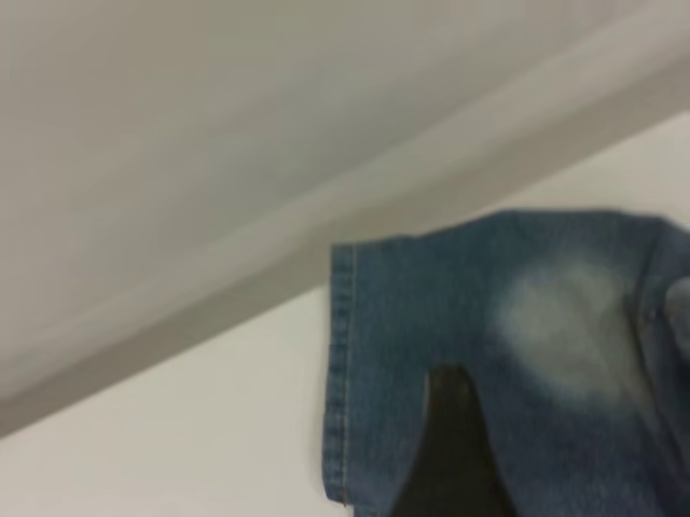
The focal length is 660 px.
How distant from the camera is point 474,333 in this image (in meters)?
0.460

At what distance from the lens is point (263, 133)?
396mm

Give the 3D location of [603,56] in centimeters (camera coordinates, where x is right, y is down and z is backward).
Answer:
(17.7, -14.9, -47.0)

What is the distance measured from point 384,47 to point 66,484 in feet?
1.245

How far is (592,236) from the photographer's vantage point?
462mm

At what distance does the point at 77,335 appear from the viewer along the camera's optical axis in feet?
1.666

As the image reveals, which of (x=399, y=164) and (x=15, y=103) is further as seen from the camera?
(x=399, y=164)

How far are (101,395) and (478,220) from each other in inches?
12.13

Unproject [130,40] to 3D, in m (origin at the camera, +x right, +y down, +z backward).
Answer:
(-0.104, -0.107, -0.315)

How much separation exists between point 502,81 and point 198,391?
1.003 feet

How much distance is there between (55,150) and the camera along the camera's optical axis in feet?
1.142

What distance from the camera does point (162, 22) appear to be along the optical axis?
314 millimetres

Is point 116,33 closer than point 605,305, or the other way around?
point 116,33

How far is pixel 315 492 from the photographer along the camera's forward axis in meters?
0.459

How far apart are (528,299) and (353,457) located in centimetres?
16.3

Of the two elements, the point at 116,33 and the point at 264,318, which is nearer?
the point at 116,33

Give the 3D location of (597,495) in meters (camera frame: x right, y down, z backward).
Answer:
(0.155, 0.145, -0.420)

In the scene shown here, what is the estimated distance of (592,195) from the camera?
0.474 m

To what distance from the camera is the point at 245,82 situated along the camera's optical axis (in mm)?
361

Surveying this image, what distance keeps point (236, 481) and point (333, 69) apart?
0.289 meters

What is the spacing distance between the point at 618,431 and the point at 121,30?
0.373m
